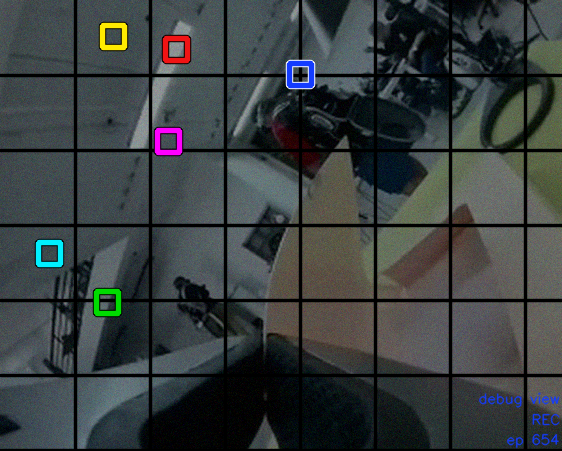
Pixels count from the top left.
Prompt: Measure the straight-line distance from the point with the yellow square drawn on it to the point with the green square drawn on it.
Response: 4.13 metres.

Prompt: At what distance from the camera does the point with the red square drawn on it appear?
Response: 2.02 metres.

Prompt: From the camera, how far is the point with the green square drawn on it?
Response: 4.31 metres.

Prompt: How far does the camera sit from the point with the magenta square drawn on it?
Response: 3.70 metres.

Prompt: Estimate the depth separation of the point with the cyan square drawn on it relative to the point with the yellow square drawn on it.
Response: 0.72 metres.

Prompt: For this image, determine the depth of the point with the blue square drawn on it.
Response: 5.11 metres.

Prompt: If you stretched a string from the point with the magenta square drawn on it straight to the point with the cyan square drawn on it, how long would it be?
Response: 2.12 metres.

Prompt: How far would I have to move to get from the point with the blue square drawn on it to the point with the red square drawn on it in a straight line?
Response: 3.66 metres.

